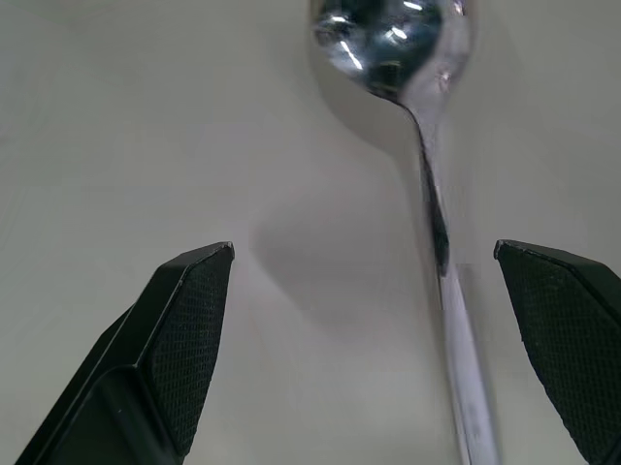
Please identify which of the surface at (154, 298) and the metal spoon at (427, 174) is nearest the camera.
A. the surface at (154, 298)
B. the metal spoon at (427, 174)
A
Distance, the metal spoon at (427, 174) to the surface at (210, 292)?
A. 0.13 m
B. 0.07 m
B
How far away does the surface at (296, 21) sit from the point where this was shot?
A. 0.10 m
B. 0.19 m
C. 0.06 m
A
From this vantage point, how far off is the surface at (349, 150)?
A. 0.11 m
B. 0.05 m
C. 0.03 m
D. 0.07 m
A
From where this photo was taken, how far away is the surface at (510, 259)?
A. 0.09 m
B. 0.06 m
A
